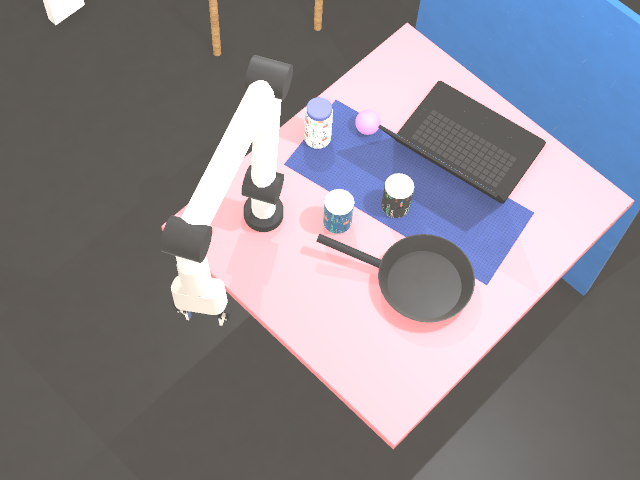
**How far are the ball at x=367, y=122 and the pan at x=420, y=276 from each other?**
1.4 feet

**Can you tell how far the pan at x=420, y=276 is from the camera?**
8.8 feet

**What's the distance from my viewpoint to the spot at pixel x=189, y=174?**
11.8 feet

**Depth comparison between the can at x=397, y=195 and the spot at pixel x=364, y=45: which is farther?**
the spot at pixel x=364, y=45

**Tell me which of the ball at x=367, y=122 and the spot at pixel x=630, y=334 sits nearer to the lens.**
the ball at x=367, y=122

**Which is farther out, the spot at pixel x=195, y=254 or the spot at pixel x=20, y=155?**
the spot at pixel x=20, y=155

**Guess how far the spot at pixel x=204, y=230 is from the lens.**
7.1 feet

